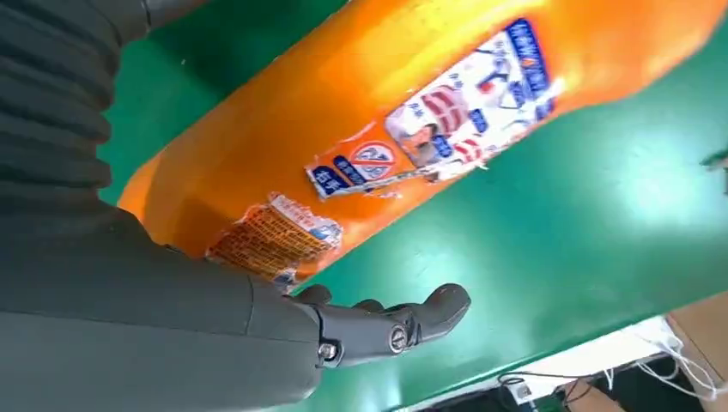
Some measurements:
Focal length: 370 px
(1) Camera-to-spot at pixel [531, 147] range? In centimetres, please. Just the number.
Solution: 20.0
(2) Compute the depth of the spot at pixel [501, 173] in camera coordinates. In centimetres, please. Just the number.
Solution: 21.2
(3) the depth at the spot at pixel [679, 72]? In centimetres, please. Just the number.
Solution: 18.2
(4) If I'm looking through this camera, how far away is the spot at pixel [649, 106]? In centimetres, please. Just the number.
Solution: 19.5
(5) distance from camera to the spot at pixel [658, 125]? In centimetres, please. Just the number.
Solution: 20.7
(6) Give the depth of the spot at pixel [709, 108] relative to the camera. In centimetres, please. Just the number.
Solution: 20.4
